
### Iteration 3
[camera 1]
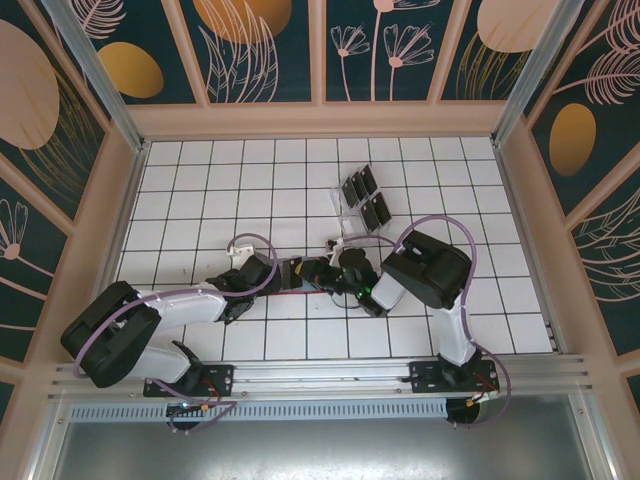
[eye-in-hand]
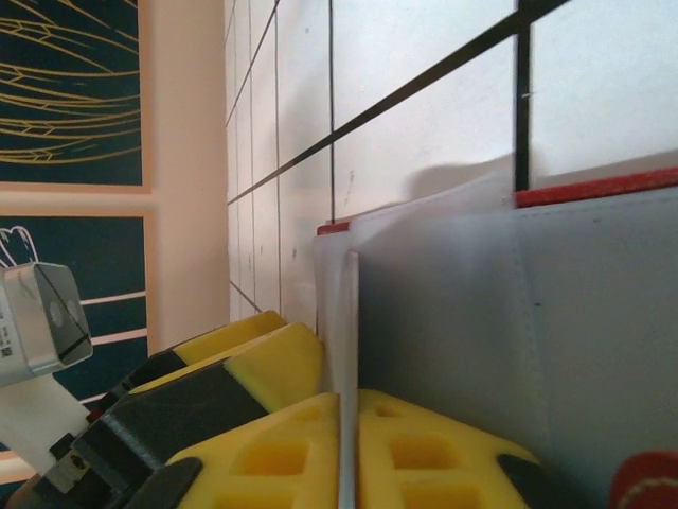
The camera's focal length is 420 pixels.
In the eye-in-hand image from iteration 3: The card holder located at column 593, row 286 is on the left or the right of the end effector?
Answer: Going by the photo, right.

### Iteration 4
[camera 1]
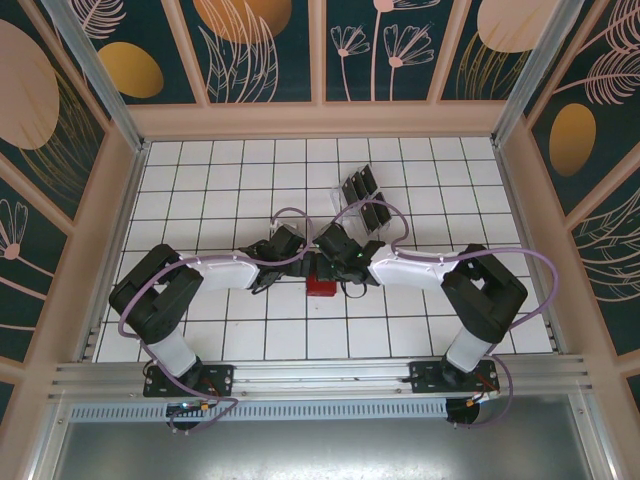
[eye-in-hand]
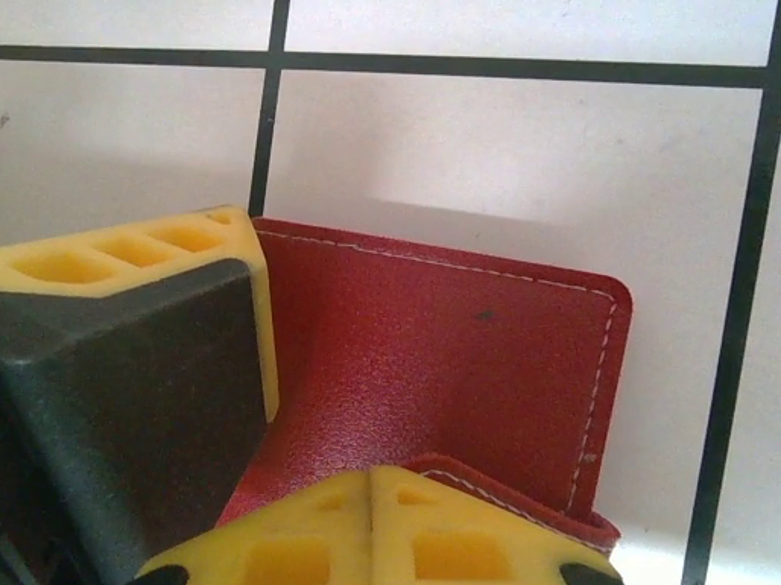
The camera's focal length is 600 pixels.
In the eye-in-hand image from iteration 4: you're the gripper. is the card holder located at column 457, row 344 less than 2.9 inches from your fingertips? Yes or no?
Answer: Yes
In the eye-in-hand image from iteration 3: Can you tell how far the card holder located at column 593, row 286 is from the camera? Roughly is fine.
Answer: I'd estimate 2 inches.
